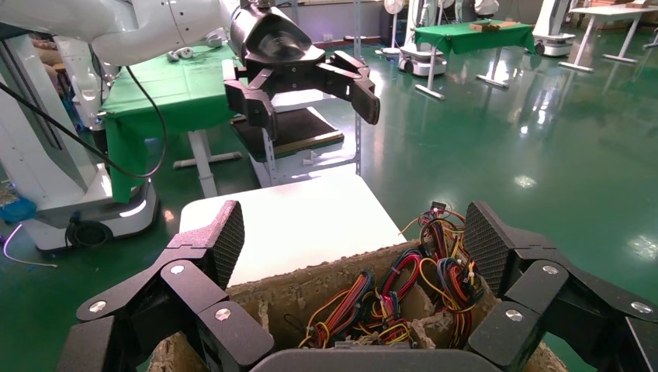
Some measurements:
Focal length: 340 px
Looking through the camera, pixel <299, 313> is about 0.47 meters away.
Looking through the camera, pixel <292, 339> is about 0.48 meters away.
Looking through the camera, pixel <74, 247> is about 1.92 meters away.
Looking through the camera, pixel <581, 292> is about 0.09 meters away.
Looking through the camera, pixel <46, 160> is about 1.63 meters away.
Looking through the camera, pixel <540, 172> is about 2.24 meters away.
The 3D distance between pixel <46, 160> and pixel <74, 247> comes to 0.56 meters.
